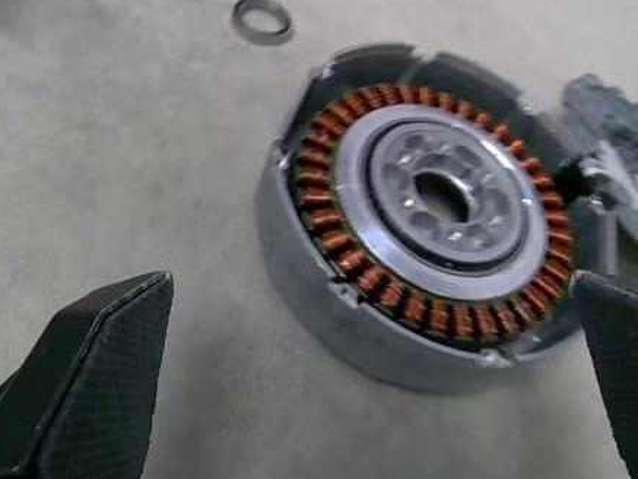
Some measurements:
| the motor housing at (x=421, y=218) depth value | 13.7 centimeters. |
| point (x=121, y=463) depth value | 7.6 centimeters. |
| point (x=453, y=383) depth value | 13.4 centimeters. |
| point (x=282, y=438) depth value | 12.4 centimeters. |
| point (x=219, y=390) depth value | 12.4 centimeters. |
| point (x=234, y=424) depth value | 12.2 centimeters. |
